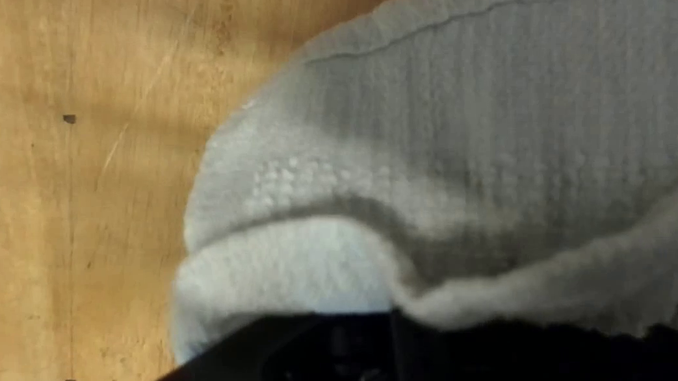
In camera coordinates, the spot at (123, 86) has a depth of 0.226 m.
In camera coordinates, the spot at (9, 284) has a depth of 0.251 m.
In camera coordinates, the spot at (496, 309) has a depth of 0.104 m.
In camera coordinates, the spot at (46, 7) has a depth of 0.215 m.
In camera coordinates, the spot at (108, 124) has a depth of 0.230 m.
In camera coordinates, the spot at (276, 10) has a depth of 0.220 m.
